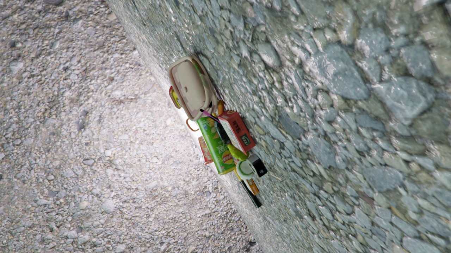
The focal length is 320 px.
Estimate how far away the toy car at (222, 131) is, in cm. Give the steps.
Endpoints: (215, 121), (228, 144)
True span: about 8.7 cm
Apparent span = sqrt((228 - 215)^2 + (144 - 121)^2) = 26 px
Distance = focal length * true span / apparent span = 320 * 8.7 / 26 = 107.1 cm
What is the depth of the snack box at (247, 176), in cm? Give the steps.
Endpoints: (237, 159), (256, 195)
True span: about 17.0 cm
Apparent span = sqrt((256 - 237)^2 + (195 - 159)^2) = 41 px
Distance = focal length * true span / apparent span = 320 * 17.0 / 41 = 132.7 cm
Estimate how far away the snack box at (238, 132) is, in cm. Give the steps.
Endpoints: (225, 110), (248, 151)
True span: about 13.5 cm
Apparent span = sqrt((248 - 225)^2 + (151 - 110)^2) = 47 px
Distance = focal length * true span / apparent span = 320 * 13.5 / 47 = 91.9 cm
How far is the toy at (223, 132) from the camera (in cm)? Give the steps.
Endpoints: (216, 123), (228, 143)
True span: about 8.4 cm
Apparent span = sqrt((228 - 216)^2 + (143 - 123)^2) = 23 px
Distance = focal length * true span / apparent span = 320 * 8.4 / 23 = 116.9 cm
